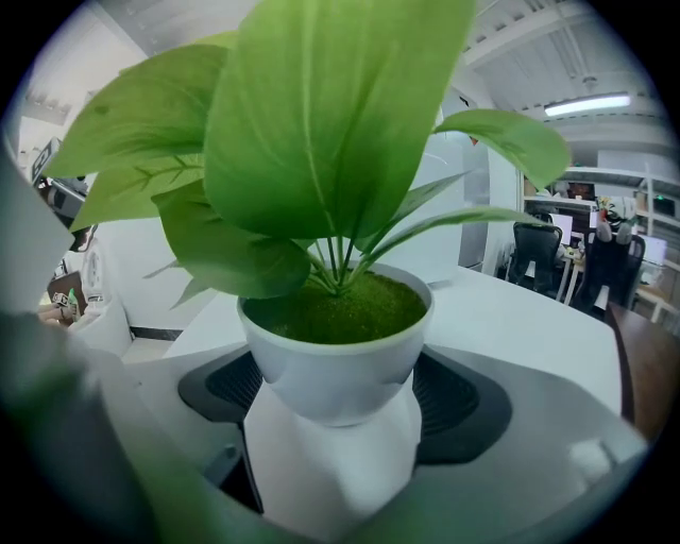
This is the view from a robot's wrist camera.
> Which is nearer to the camera, would you say: point <469, 338> or point <443, 205>? Format: JSON
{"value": "point <469, 338>"}
> hey which is further back, point <447, 153> or point <461, 141>
Format: JSON
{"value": "point <461, 141>"}
> the camera and point <464, 142> less than 120 centimetres apart? Format: JSON
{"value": true}
> So which is further, point <418, 250> or point <476, 312>? Format: JSON
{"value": "point <418, 250>"}
